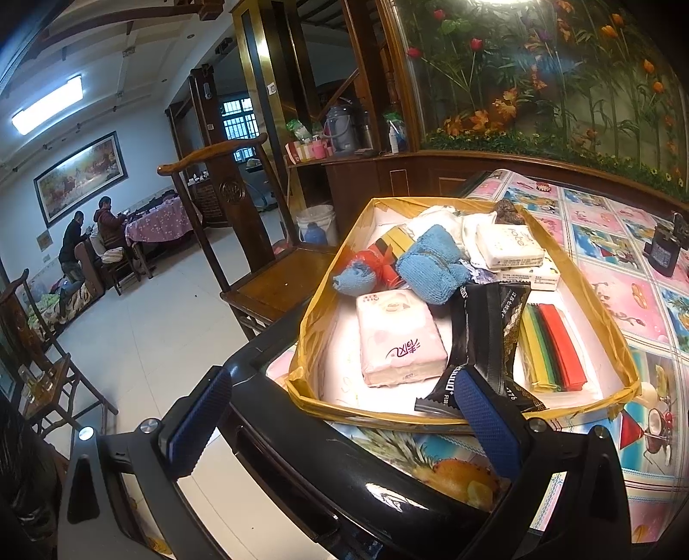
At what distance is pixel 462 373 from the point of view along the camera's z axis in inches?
4.03

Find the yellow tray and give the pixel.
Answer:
(620, 344)

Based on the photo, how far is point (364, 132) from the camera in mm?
1541

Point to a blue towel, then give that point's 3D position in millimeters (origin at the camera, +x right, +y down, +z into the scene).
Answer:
(430, 267), at (65, -17, 190)

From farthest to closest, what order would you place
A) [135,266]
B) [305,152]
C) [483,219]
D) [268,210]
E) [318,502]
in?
[268,210], [135,266], [305,152], [483,219], [318,502]

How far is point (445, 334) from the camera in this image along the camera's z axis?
0.197 metres

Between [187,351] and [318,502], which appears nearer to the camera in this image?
[318,502]

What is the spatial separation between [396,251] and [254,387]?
0.186m

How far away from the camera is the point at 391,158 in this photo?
4.596 feet

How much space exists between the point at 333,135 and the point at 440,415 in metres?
1.758

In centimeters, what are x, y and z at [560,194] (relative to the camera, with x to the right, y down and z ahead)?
(53.5, -23.4, 45.8)

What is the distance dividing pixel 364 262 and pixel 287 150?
1993mm

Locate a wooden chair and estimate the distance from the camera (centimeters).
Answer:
(275, 280), 91.6 centimeters

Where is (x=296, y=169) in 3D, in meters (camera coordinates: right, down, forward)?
(-0.380, -0.967, 1.962)

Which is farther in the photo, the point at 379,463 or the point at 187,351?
the point at 187,351

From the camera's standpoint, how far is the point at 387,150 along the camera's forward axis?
150.8 centimetres

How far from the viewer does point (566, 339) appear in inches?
5.65

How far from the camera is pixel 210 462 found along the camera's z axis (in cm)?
80.5

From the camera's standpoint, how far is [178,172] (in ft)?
2.263

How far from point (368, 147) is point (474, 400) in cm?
178.9
